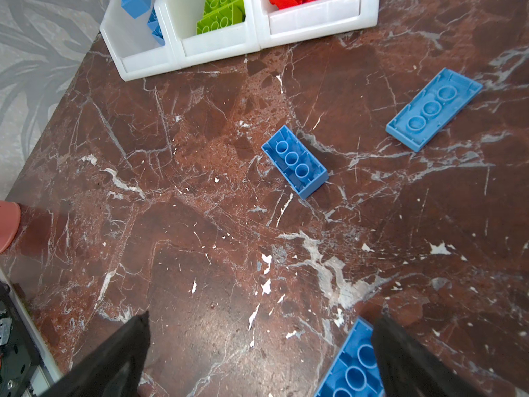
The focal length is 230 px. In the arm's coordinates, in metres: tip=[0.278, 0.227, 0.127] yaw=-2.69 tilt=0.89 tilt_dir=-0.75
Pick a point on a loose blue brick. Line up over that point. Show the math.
Loose blue brick: pixel (352, 371)
Spot straight below the gripper: (310, 303)
Offset right in the image ≈ 0.030 m
Offset up in the image ≈ -0.038 m
Image right, in the arm's axes = (cos(yaw), sin(yaw)) = (cos(-2.69), sin(-2.69)) = (-0.900, -0.436)
Image up, in the arm's axes = (-sin(yaw), cos(yaw)) = (0.436, -0.900)
Move = offset right × image right + offset up × image up = 0.030 × (-0.900, -0.436) + (-0.038) × (0.436, -0.900) = (-0.044, 0.021) m
Target = tip + move = (0.278, 0.227) + (-0.044, 0.021) = (0.234, 0.248) m
Distance to move = √((-0.044)² + 0.021²) = 0.049 m
Lined up before moving (within 0.02 m)? 0.049 ≥ 0.02, so no
